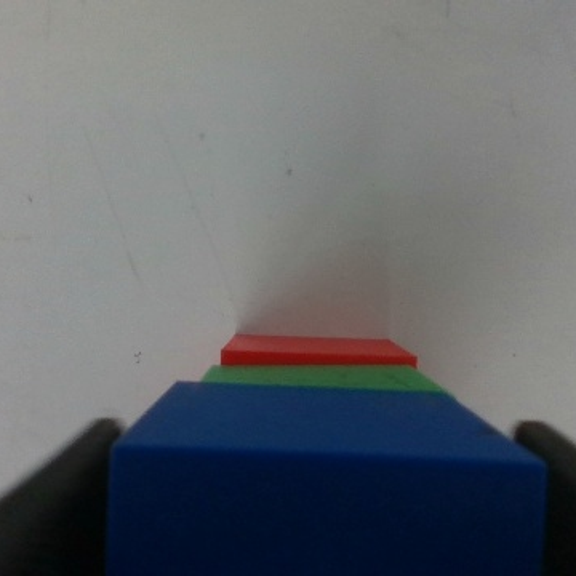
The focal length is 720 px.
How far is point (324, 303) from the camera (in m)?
0.228
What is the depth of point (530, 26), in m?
0.234
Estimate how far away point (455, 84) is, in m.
0.233
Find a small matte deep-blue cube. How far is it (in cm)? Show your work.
Location: (277, 480)
Opposite edges: (111, 479), (544, 479)
Apparent size = 544 − 111 = 433 px
True size ≈ 5.7 cm
Depth = focal length × true size ÷ apparent size = 720 × 5.7 ÷ 433 = 9.5 cm
